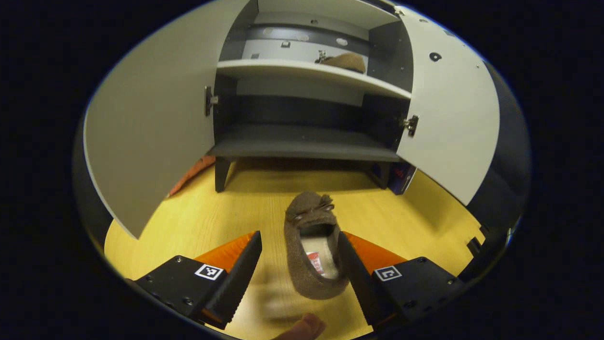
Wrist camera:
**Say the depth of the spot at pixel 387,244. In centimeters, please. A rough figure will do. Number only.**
23

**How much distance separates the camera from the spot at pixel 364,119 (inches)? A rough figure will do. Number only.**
19

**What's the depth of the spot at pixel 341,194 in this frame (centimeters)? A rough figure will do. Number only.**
36

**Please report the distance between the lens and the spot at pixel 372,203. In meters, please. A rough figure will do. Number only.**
0.34

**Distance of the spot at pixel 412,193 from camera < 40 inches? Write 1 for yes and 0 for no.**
1

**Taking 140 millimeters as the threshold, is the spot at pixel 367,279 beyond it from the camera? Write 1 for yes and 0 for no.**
0

